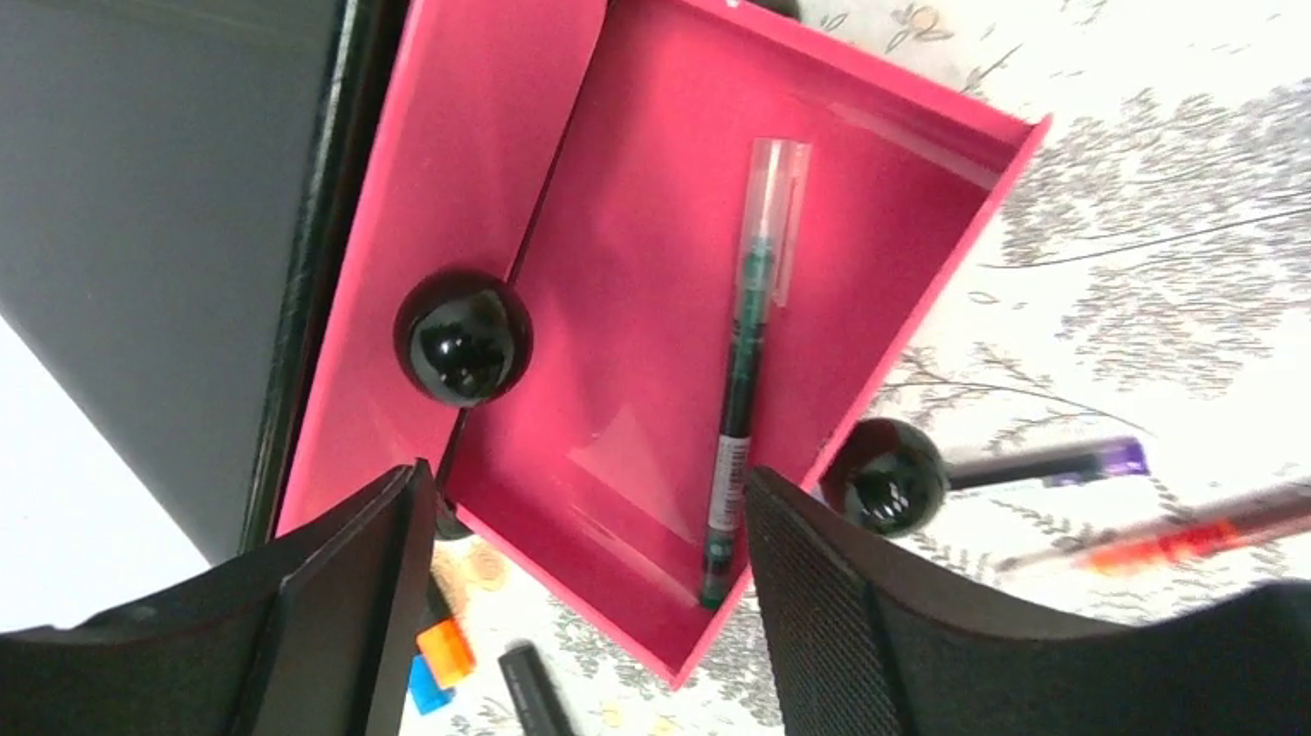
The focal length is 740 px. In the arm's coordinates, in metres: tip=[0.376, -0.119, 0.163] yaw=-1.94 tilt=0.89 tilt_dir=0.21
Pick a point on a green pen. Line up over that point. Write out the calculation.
Green pen: at (778, 155)
Spot straight below the gripper: (737, 408)
Offset right in the picture ≈ 0.010 m
Offset up in the picture ≈ 0.068 m
Picture right, in the arm's axes = (cos(yaw), sin(yaw)) = (cos(-1.94), sin(-1.94)) = (-0.361, -0.933)
Picture up, in the arm's axes = (-sin(yaw), cos(yaw)) = (0.933, -0.361)
Move = offset right × picture right + offset up × picture up = 0.010 × (-0.361, -0.933) + 0.068 × (0.933, -0.361) = (0.060, -0.034) m
Target = tip + move = (0.376, -0.119) + (0.060, -0.034) = (0.436, -0.153) m
Distance to move = √(0.060² + (-0.034)²) = 0.069 m
Lined up to begin with (within 0.02 m)? 0.069 ≥ 0.02, so no
